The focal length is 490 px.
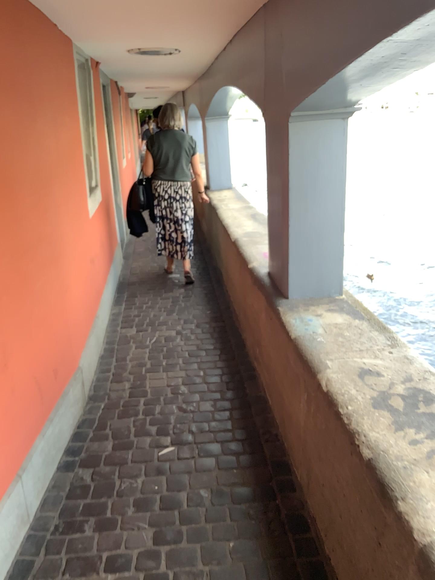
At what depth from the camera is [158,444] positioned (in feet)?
7.54

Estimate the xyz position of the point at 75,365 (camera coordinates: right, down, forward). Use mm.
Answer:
(-750, 429, 2574)

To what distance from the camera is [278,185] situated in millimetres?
2209

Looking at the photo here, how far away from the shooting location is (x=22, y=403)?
1855mm

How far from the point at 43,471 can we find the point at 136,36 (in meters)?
2.52

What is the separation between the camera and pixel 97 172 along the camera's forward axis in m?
3.87

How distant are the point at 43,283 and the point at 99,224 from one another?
173 cm

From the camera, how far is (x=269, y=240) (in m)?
2.35

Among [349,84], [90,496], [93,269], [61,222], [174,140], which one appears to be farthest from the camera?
[174,140]

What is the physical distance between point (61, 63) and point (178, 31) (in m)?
0.78

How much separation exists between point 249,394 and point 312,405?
978mm

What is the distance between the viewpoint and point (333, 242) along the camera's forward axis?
7.60 feet

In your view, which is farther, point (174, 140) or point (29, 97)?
point (174, 140)

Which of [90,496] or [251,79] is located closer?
[90,496]

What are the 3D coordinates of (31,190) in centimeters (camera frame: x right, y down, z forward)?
(-77, -39, 202)

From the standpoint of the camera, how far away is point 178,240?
15.1ft

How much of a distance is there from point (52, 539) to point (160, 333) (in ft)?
5.91

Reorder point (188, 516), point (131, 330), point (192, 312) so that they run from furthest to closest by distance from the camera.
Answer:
point (192, 312)
point (131, 330)
point (188, 516)

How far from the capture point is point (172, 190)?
448cm

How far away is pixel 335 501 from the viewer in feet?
5.02

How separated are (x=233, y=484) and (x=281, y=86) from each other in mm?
1688

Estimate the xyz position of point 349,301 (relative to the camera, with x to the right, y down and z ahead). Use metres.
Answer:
(0.63, 0.08, 2.32)
